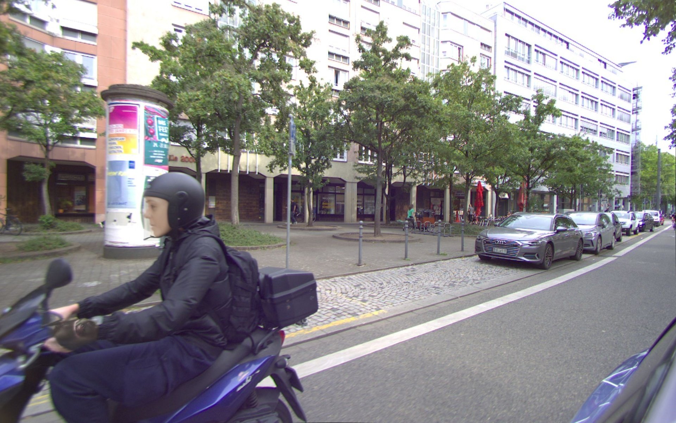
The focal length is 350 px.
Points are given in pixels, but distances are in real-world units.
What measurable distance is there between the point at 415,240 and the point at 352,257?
585 centimetres

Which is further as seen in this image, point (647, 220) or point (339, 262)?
point (647, 220)

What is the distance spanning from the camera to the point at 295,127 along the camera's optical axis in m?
7.39

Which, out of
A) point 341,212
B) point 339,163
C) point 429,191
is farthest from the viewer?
point 429,191

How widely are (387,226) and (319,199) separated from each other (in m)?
8.68

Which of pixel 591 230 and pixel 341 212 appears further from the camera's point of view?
pixel 341 212

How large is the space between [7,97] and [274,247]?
7.61 m

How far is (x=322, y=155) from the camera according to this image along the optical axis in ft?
69.9

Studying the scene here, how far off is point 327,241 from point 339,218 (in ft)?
56.3

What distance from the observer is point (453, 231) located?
18590 millimetres

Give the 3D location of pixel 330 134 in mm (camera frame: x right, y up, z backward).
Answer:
(-161, 3174, -15800)

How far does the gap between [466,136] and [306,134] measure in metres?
8.96

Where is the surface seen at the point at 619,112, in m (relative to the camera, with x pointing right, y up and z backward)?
(44.14, 14.05, -53.86)

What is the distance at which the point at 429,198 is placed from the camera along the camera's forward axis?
36.0 metres

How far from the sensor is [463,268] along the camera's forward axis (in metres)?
8.77

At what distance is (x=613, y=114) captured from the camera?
172ft

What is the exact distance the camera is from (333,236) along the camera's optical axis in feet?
51.2

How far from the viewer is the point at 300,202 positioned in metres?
29.0

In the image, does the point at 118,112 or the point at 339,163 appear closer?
the point at 118,112

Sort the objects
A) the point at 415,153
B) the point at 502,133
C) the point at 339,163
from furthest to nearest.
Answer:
the point at 339,163 → the point at 415,153 → the point at 502,133

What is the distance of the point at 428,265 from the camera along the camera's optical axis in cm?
903

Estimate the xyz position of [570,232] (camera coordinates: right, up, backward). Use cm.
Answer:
(705, -71, -1039)

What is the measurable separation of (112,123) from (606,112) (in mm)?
63534
